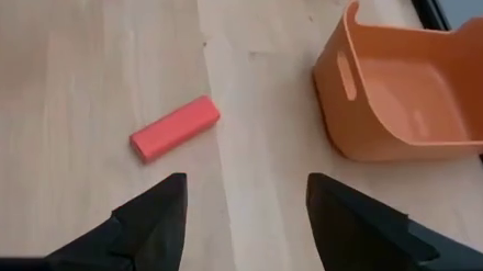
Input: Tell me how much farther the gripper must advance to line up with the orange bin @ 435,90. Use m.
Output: About 0.30 metres
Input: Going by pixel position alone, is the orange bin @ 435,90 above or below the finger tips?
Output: Above
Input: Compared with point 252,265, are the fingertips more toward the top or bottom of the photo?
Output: Top
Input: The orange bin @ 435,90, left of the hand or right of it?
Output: Right
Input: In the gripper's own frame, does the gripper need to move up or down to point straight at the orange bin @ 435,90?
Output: Down
